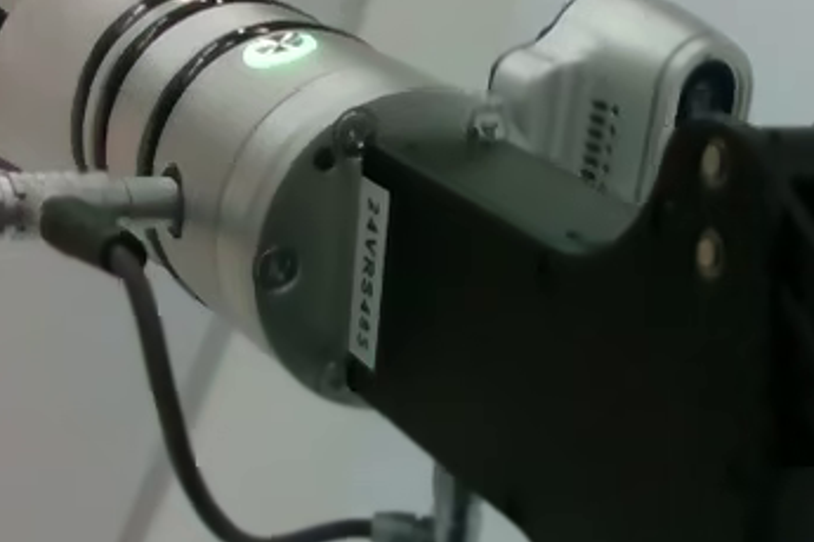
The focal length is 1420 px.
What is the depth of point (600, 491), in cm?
21.3
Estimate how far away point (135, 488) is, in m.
1.172
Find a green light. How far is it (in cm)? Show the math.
Location: (277, 50)
Endpoints: (243, 59), (316, 40)
Apparent span = √((316 - 243)² + (59 - 40)²) = 75 px
Physical span ≈ 1.4 cm
Depth = focal length × physical span / apparent span = 1420 × 1.4 / 75 = 26.5 cm
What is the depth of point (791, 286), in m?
0.176
